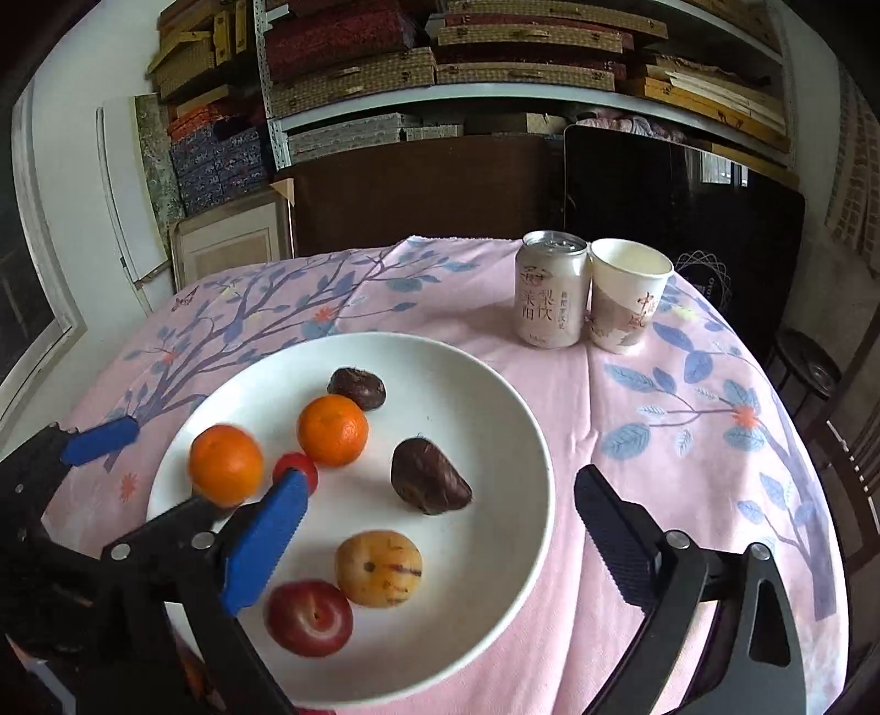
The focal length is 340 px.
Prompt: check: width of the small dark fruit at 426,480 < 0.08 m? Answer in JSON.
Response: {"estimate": true}

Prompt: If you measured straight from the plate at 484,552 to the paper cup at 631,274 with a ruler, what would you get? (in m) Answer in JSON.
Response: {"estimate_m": 0.206}

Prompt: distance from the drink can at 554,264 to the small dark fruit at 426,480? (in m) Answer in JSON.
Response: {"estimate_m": 0.178}

